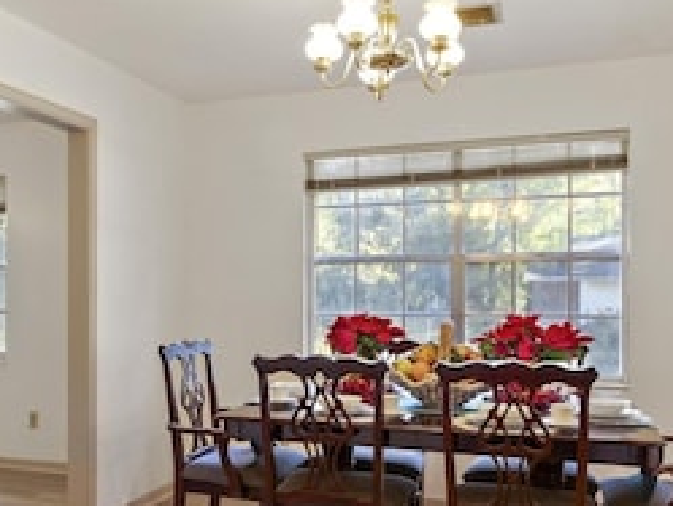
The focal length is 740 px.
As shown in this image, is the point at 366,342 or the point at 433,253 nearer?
the point at 366,342

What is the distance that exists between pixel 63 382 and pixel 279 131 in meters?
2.33

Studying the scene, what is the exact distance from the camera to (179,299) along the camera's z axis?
4.76 meters

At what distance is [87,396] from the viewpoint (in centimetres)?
376

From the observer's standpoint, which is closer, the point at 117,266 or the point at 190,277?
the point at 117,266

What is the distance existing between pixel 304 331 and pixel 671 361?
205cm

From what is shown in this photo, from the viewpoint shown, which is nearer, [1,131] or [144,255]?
[144,255]

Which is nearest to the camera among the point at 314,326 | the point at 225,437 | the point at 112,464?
the point at 225,437

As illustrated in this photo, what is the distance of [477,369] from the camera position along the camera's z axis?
7.63ft

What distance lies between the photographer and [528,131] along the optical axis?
13.9ft

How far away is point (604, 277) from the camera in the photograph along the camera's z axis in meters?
4.19

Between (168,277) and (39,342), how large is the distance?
4.16ft

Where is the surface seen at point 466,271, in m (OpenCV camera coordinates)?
(0.75, 0.12, 4.40)

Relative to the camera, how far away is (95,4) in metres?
3.21

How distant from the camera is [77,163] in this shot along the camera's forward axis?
386 centimetres

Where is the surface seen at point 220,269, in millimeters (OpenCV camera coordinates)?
(-769, 114, 4758)

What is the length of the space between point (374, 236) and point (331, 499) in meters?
2.17

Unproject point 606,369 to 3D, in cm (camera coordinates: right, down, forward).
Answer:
(148, 65, 415)

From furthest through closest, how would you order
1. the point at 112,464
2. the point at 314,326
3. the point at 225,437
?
the point at 314,326 → the point at 112,464 → the point at 225,437

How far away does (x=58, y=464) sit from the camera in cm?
503

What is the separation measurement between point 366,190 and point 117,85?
1.59 metres

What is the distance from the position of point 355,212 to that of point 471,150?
0.79 metres

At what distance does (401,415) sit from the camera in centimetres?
287
